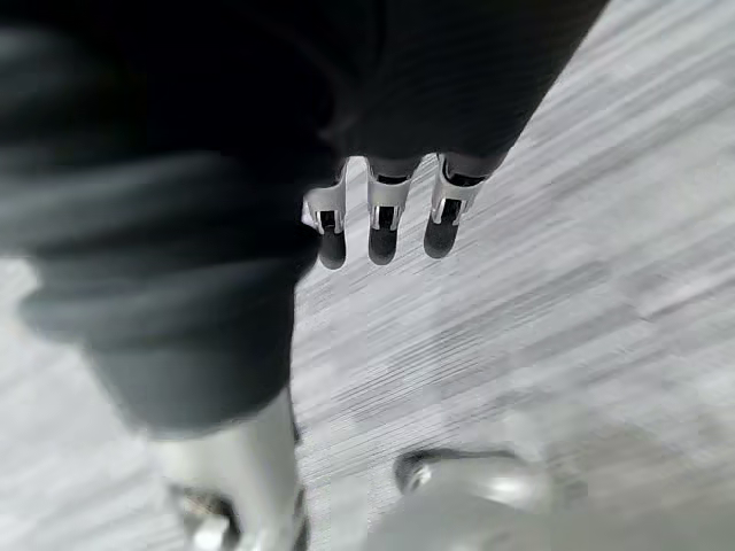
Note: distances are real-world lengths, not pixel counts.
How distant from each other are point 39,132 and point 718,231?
2.240 feet

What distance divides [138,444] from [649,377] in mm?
970

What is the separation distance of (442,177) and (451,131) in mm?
73

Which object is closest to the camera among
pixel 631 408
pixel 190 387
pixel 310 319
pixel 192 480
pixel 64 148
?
pixel 64 148

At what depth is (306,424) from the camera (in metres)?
0.625

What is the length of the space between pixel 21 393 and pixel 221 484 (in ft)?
4.301

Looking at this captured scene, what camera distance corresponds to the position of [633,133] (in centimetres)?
50.8

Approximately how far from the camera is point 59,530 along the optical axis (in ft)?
2.667

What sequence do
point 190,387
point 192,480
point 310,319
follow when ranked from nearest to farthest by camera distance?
1. point 190,387
2. point 192,480
3. point 310,319

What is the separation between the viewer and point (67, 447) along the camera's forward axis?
0.860 metres

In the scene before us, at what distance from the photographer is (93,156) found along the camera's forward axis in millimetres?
38

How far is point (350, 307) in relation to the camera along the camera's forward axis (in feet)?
2.086

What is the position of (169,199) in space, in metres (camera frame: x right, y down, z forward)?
(-0.024, -0.011, 0.043)

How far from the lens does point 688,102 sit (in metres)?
0.483

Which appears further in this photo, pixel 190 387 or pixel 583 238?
pixel 583 238

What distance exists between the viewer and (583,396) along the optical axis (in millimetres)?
486

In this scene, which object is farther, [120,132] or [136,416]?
[136,416]

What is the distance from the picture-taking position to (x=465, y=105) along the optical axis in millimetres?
64

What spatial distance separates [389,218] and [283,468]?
122 millimetres

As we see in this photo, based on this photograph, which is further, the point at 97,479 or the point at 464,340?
the point at 97,479

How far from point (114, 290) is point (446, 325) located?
1.810 feet

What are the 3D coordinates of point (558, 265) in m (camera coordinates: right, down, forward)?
(0.302, -0.038, 0.526)

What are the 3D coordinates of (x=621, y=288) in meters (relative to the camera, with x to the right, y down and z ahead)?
(0.375, -0.002, 0.495)
